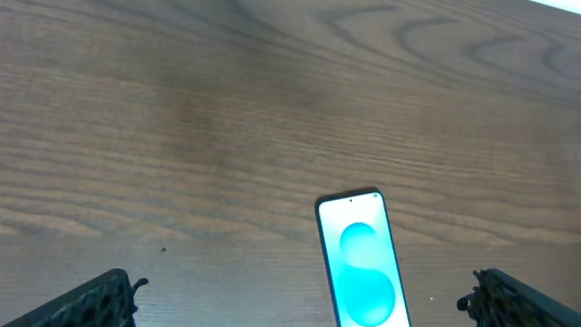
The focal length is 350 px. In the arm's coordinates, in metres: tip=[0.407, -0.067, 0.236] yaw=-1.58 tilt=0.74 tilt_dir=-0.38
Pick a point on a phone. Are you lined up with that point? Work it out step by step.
Phone: at (370, 311)
Going straight down, the gripper lands at: (215, 259)
Offset right in the picture ≈ 0.150 m
Offset up in the picture ≈ -0.050 m
Picture right, in the arm's axes = (cos(yaw), sin(yaw)) = (cos(-1.58), sin(-1.58)) = (-0.009, -1.000)
Picture up, in the arm's axes = (-sin(yaw), cos(yaw)) = (1.000, -0.009)
Move = offset right × picture right + offset up × picture up = 0.150 × (-0.009, -1.000) + (-0.050) × (1.000, -0.009) = (-0.051, -0.150) m
New position = tip + move = (0.407, -0.067) + (-0.051, -0.150) = (0.356, -0.217) m
Distance to move = √((-0.051)² + (-0.150)²) = 0.158 m
Lined up (within 0.02 m)? 0.158 ≥ 0.02, so no
